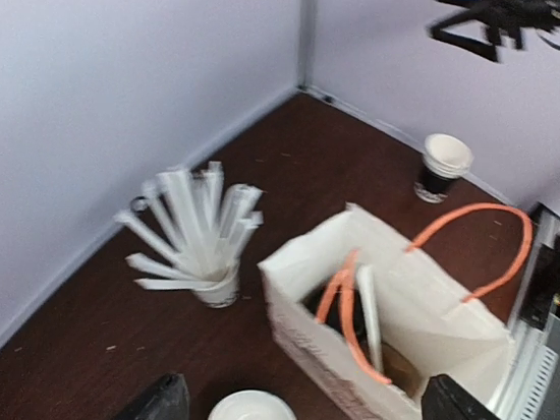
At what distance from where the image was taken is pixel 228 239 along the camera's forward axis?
460mm

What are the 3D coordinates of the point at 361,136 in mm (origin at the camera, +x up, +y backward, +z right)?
(174, -779, 192)

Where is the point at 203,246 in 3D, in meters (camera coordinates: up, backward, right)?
(-0.052, -0.481, -0.110)

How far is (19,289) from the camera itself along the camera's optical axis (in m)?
0.522

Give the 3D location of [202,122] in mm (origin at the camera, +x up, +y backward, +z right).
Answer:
(192, -726, -172)

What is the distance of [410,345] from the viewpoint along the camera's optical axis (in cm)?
40.8

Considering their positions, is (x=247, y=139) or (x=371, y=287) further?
(x=247, y=139)

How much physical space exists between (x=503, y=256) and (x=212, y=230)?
1.829 feet

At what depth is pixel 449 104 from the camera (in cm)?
68.1

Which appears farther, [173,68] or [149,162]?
[149,162]

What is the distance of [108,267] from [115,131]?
0.252 metres

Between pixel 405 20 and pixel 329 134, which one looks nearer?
pixel 405 20

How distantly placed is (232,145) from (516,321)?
69.8 cm

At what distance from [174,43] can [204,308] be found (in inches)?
18.40

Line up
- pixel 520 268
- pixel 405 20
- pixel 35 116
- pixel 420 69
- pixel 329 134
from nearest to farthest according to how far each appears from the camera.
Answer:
1. pixel 35 116
2. pixel 520 268
3. pixel 405 20
4. pixel 420 69
5. pixel 329 134

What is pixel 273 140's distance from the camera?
2.541 ft

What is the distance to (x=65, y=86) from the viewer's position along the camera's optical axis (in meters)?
0.433

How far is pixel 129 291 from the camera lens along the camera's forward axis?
0.563 metres

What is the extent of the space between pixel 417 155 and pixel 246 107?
42.7 cm

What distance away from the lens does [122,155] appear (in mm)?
599

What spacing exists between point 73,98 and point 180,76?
21.6cm

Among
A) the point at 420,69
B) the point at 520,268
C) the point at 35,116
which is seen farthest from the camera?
the point at 420,69

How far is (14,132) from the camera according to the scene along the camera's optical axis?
399mm
